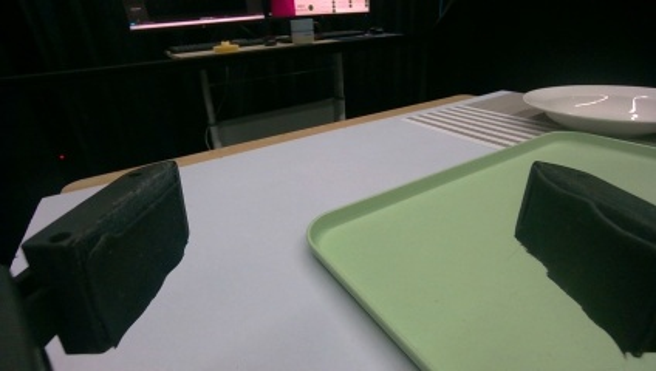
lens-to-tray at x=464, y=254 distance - 24.4 cm
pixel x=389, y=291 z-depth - 21.9 cm
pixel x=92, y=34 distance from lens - 160.3 cm
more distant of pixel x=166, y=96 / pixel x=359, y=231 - pixel x=166, y=96
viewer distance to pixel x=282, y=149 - 48.3 cm
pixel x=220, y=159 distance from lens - 45.6 cm
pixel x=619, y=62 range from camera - 76.7 cm
